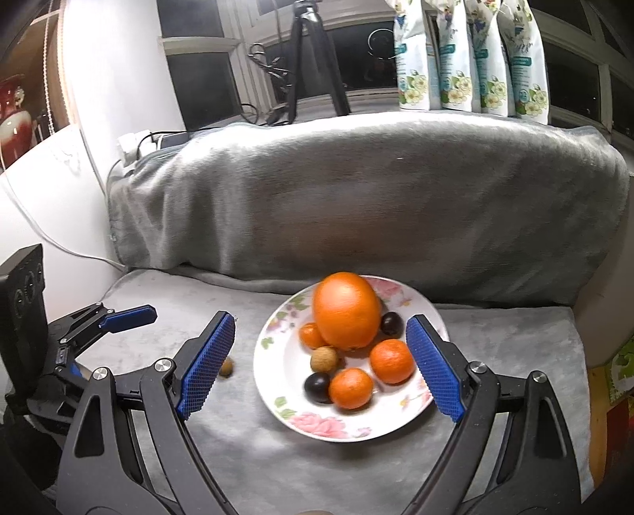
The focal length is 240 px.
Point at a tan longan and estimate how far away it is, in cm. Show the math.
Pixel: (323, 359)
Edge pixels: (310, 359), (340, 359)
Size in the image = 340 - 310 = 30 px
Physical size ≈ 2.7 cm
Depth = focal length × physical size / size in the image = 240 × 2.7 / 30 = 21.6 cm
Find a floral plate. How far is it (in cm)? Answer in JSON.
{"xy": [273, 396], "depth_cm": 18.0}
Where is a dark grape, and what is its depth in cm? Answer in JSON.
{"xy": [317, 387], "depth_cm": 18.3}
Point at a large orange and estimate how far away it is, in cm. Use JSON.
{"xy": [345, 311], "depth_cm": 20.3}
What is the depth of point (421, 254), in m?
0.224
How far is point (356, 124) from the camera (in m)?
0.183
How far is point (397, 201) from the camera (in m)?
0.199
